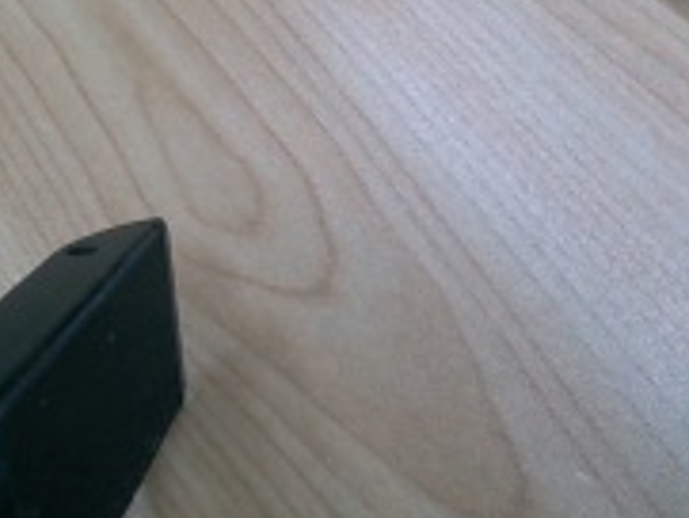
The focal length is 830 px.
<question>Quick sanity check: point (607, 51) more than 7 cm out from the camera? Reply YES or NO.</question>
<answer>YES</answer>
<question>From the camera, how far is point (466, 238)? Tell me briefly.</question>
<answer>The depth of point (466, 238) is 11.0 cm.</answer>
<question>I need to know which is nearer the camera, point (283, 436) or point (538, 24). Tell me briefly.</question>
<answer>The nearer to the camera, of point (283, 436) and point (538, 24), is point (283, 436).</answer>
<question>Estimate, in the real 3D scene, the distance from point (321, 363) to point (607, 51). Tell me briefly.</question>
<answer>Point (321, 363) and point (607, 51) are 6.3 cm apart.</answer>
